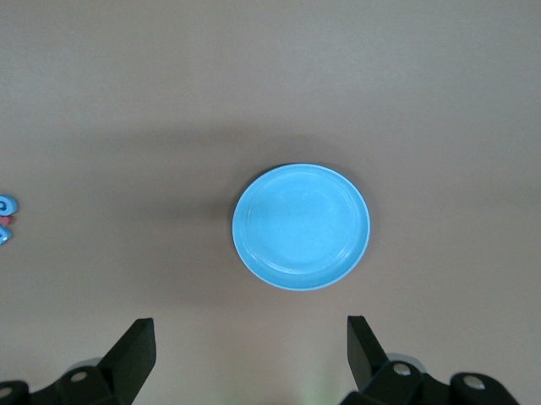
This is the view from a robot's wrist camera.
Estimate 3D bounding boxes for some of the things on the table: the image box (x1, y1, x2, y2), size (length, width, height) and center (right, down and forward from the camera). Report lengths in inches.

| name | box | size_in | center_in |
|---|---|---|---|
| blue plate | [232, 164, 370, 290] | [7.5, 7.5, 0.7] | [1.7, 1.5, 19.0] |

